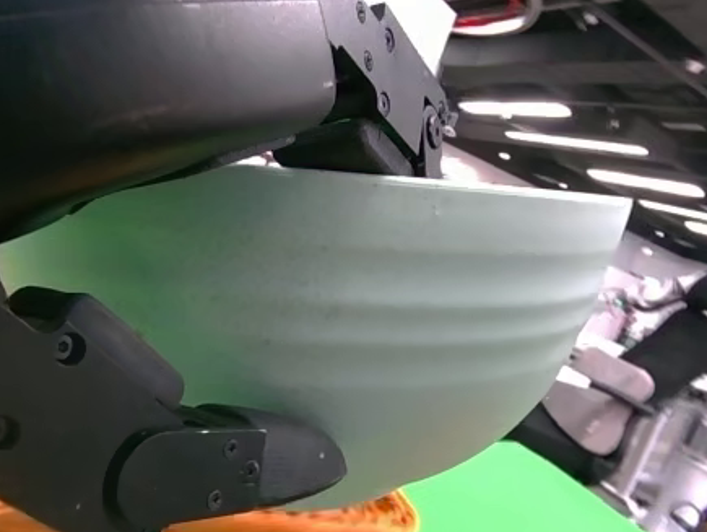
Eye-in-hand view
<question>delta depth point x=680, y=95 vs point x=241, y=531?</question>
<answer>501 cm</answer>
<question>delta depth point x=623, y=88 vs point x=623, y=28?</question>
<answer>86 cm</answer>
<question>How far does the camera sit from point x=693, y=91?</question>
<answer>513 cm</answer>
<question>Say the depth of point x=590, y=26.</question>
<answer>517 cm</answer>
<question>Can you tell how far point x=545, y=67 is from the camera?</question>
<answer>543 cm</answer>
